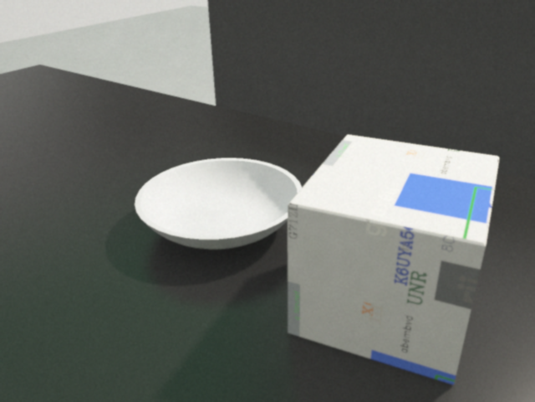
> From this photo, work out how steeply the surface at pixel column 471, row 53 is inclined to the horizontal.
90°.
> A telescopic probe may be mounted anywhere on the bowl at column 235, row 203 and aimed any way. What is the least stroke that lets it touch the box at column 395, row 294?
0.9 in.
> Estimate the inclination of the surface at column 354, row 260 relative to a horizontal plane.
90°.
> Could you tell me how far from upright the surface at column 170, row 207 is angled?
54°.
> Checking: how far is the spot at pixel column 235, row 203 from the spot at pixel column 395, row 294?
6.0 in.
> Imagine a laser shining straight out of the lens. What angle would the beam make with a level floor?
29°.
